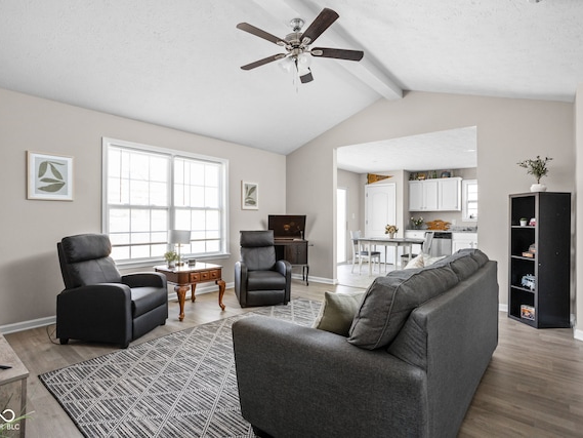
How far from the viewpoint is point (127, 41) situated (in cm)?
345

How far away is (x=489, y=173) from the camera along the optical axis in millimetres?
4630

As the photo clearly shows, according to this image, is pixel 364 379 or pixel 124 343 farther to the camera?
pixel 124 343

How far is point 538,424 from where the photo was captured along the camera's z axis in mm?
2107

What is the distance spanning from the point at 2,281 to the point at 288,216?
4.03 metres

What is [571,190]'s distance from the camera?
4.13 meters

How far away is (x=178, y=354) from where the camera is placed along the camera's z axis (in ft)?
10.4

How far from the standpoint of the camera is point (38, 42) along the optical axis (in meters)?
3.24

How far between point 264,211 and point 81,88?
11.3 ft

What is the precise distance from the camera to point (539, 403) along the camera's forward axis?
232 cm

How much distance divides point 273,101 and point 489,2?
3.04m

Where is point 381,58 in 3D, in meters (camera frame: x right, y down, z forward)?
(1.06, -1.87, 4.20)

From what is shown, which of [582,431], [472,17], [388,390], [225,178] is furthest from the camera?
[225,178]

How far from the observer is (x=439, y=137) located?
5.58 m

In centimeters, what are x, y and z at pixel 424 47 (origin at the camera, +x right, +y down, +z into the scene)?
(133, -171, 357)

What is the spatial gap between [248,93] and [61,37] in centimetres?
212

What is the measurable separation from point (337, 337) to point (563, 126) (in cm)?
410

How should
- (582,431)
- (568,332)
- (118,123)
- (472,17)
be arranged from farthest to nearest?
(118,123) → (568,332) → (472,17) → (582,431)

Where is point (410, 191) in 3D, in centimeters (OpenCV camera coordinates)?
(302, -70, 909)

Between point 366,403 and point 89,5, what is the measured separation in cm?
353

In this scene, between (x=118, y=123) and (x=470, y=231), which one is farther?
(x=470, y=231)

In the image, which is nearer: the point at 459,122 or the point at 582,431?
the point at 582,431

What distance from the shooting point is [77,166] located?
423 centimetres
